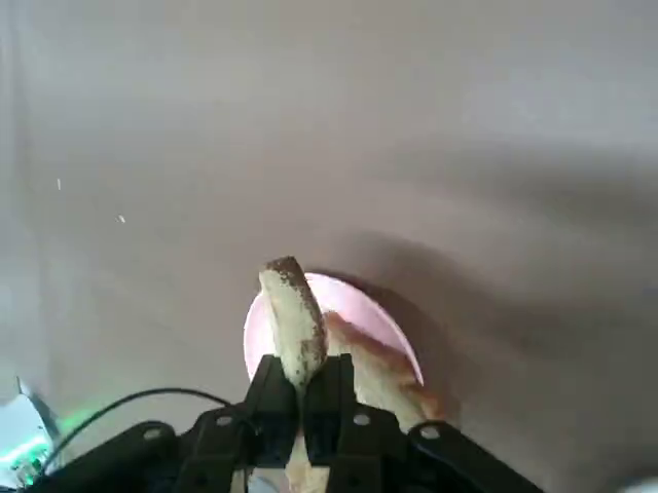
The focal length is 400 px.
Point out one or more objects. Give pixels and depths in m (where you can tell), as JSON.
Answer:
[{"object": "held slice", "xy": [294, 312]}, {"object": "pink plate", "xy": [355, 308], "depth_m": 0.355}]

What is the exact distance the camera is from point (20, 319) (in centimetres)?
85.7

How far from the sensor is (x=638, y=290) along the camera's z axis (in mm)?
246

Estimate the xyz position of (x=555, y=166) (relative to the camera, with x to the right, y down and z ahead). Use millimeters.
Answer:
(145, -55, 257)

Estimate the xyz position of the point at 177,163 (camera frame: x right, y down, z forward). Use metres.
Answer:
(-0.181, -0.101, 0.462)

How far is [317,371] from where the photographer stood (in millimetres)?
127

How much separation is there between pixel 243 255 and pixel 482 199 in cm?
25.6

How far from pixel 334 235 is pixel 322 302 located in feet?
0.213

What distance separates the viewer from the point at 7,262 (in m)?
0.827

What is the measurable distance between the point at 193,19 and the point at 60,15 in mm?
268

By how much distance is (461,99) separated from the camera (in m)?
0.280

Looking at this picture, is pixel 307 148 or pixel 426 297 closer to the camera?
pixel 426 297

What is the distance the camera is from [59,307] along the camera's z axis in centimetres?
73.0

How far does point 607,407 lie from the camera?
0.884 ft

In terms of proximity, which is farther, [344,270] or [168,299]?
[168,299]

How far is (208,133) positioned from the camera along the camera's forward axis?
42.4cm

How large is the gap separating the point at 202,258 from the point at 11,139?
1.648 ft

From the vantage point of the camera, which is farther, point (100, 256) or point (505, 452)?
point (100, 256)
